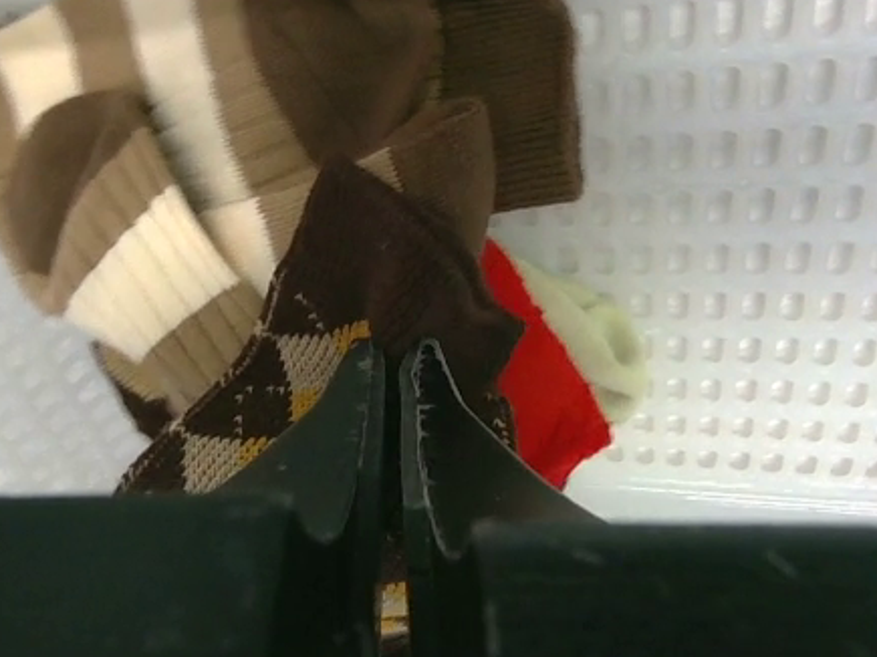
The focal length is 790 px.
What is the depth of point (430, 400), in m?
0.110
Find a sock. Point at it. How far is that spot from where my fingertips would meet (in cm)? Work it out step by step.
Where the fingertips would meet: at (396, 362), depth ≈ 14.9 cm
Sock: at (505, 47), depth ≈ 15.9 cm
Forward = object depth - fingertip depth = 15.9 - 14.9 = 1.0 cm
Right of the fingertips ≈ 2.2 cm
Down from the fingertips ≈ -6.2 cm
Total distance = √(forward² + right² + down²) = √(1.0² + 2.2² + (-6.2)²) = 6.7 cm
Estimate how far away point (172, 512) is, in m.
0.034
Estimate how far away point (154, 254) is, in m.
0.169
